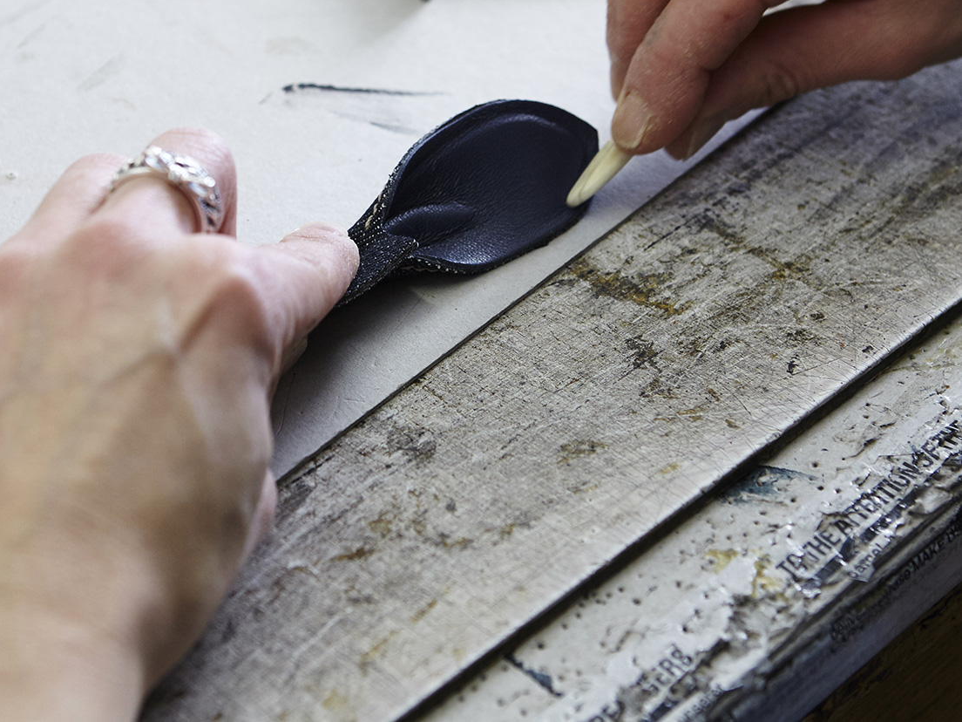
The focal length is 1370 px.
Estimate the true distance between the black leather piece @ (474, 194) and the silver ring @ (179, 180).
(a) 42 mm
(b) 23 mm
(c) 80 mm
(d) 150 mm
c
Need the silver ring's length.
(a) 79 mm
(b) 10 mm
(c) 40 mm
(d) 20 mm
d
